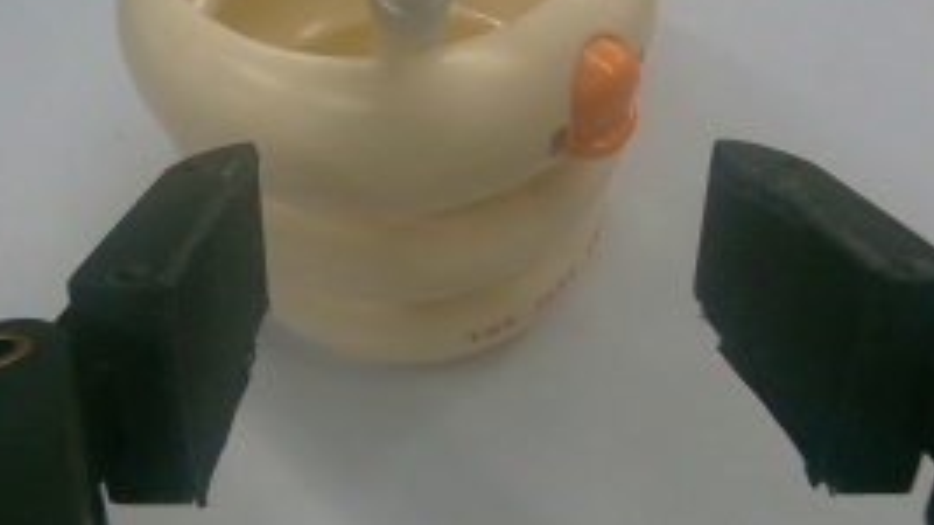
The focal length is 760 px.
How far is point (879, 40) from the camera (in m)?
0.252
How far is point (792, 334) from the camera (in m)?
0.085
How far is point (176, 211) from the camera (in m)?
0.083
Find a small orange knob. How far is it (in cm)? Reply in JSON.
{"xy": [606, 71], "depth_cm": 12.4}
